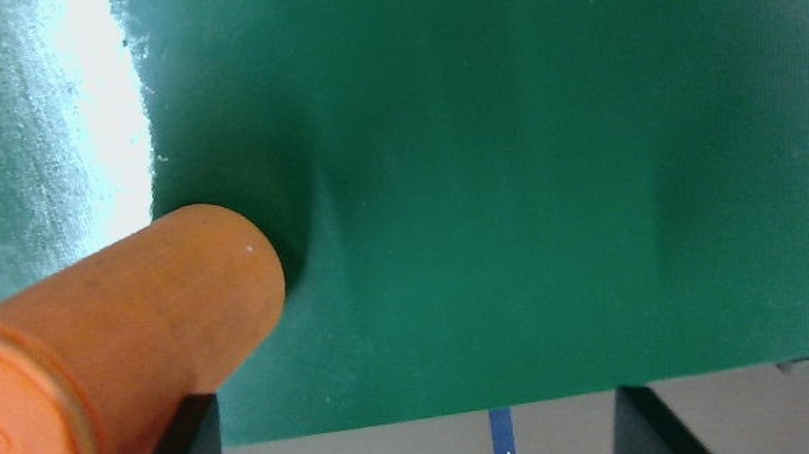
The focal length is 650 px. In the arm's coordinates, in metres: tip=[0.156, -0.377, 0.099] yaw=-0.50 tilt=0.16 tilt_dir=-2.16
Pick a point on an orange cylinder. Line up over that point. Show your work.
Orange cylinder: pixel (126, 340)
Where the gripper would land: (405, 331)
Gap right in the picture ≈ -0.059 m
Gap up in the picture ≈ 0.033 m
Picture right, in the arm's axes = (cos(yaw), sin(yaw)) = (cos(-0.50), sin(-0.50)) = (0.878, -0.479)
Picture up, in the arm's axes = (-sin(yaw), cos(yaw)) = (0.479, 0.878)
Move = gap right × picture right + gap up × picture up = -0.059 × (0.878, -0.479) + 0.033 × (0.479, 0.878) = (-0.036, 0.057) m
Target = tip + move = (0.156, -0.377) + (-0.036, 0.057) = (0.120, -0.320) m
Distance to move = √((-0.036)² + 0.057²) = 0.067 m
Lined up before the move (within 0.02 m)? 0.067 ≥ 0.02, so no
